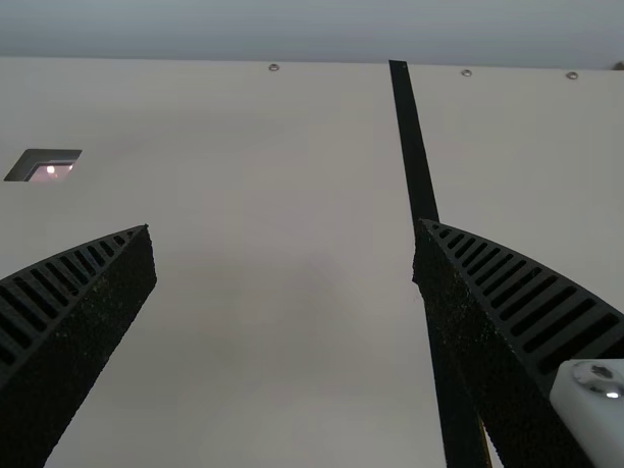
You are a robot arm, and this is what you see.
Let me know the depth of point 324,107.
about 47.3 centimetres
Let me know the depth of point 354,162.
about 41.3 centimetres
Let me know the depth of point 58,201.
about 37.7 centimetres
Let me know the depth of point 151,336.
about 29.2 centimetres
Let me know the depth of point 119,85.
about 50.4 centimetres
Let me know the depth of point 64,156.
about 41.9 centimetres
